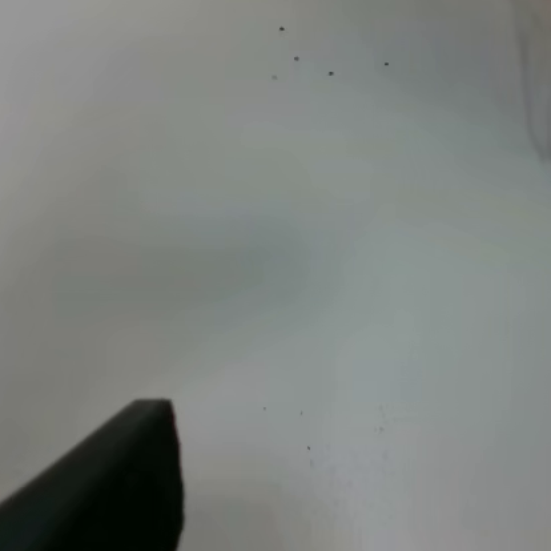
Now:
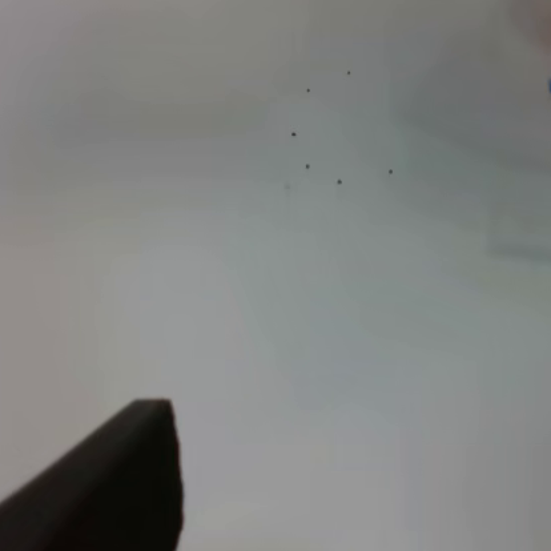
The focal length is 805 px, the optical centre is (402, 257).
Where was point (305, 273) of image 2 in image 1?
[293, 148]
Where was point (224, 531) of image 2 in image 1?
[197, 386]
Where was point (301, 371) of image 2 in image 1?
[287, 237]
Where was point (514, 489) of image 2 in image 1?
[520, 347]
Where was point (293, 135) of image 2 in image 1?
[284, 28]
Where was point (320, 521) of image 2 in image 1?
[304, 377]
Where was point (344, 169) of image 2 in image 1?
[336, 58]
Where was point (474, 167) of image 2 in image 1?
[472, 57]
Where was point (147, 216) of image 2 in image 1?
[128, 96]
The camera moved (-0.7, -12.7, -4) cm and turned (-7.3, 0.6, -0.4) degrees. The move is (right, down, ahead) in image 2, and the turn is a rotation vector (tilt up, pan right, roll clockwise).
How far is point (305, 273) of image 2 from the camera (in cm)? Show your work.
In image 1: (293, 148)
Lens distortion: small
With the camera's turn undone = (293, 148) rotated by (7.3, -0.6, 0.4) degrees = (283, 40)
Disparity in y = 40 − 273 = -233 px
Pixels from centre = 40 − 257 = -217 px
Depth = (focal length × move down − pixels from centre × move ahead) / disparity = (805 × (-12.7) − (-217) × (-4)) / (-233) = (-10223.5 − 868) / (-233) = -11091.5 / (-233) = 47.6 cm
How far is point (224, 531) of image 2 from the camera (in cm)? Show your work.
In image 1: (197, 386)
Lens distortion: small
With the camera's turn undone = (197, 386) rotated by (7.3, -0.6, 0.4) degrees = (190, 281)
Disparity in y = 281 − 531 = -250 px
Pixels from centre = 281 − 257 = 24 px
Depth = (focal length × move down − pixels from centre × move ahead) / disparity = (805 × (-12.7) − 24 × (-4)) / (-250) = (-10223.5 − (-96)) / (-250) = -10127.5 / (-250) = 40.5 cm
